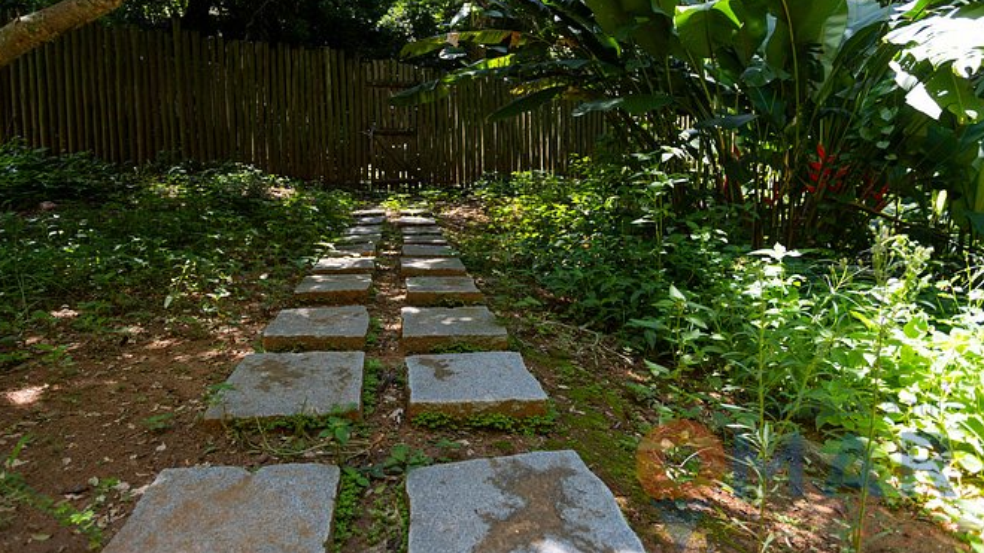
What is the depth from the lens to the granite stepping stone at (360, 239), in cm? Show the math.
Opposite edges: (339, 240), (381, 238)
Physical size across the view ≈ 34.9 cm
Size in pixels = √((381 − 339)² + (240 − 238)²) = 42 px
Focal length ≈ 570 px
Depth = focal length × physical size ÷ size in pixels = 570 × 34.9 ÷ 42 = 473.6 cm
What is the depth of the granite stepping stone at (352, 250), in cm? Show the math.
Opposite edges: (327, 251), (376, 251)
Physical size across the view ≈ 37.2 cm
Size in pixels = 376 − 327 = 49 px
Depth = focal length × physical size ÷ size in pixels = 570 × 37.2 ÷ 49 = 432.7 cm
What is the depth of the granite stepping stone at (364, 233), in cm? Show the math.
Opposite edges: (343, 233), (382, 233)
Physical size across the view ≈ 34.9 cm
Size in pixels = 382 − 343 = 39 px
Depth = focal length × physical size ÷ size in pixels = 570 × 34.9 ÷ 39 = 510.1 cm
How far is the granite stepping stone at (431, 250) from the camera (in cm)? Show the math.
Opposite edges: (401, 250), (453, 250)
Physical size across the view ≈ 39.4 cm
Size in pixels = 453 − 401 = 52 px
Depth = focal length × physical size ÷ size in pixels = 570 × 39.4 ÷ 52 = 431.9 cm
